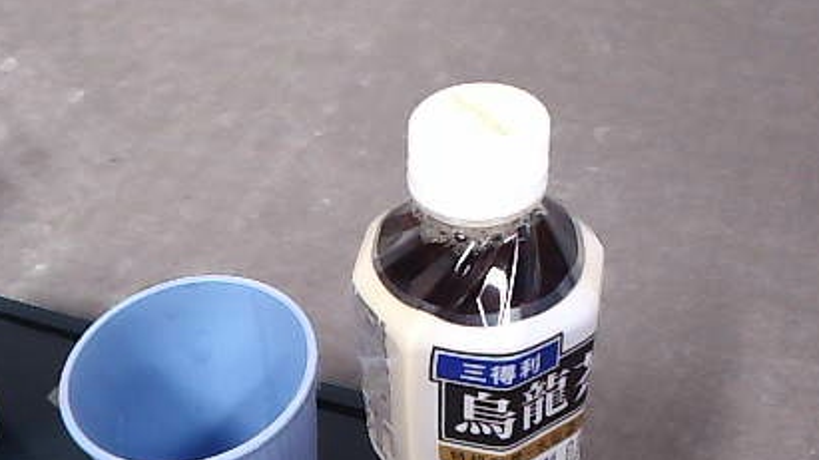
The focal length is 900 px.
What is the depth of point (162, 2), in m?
0.695
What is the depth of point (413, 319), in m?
0.207
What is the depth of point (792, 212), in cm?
45.4
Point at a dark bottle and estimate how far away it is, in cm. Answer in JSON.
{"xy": [479, 411], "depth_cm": 21.5}
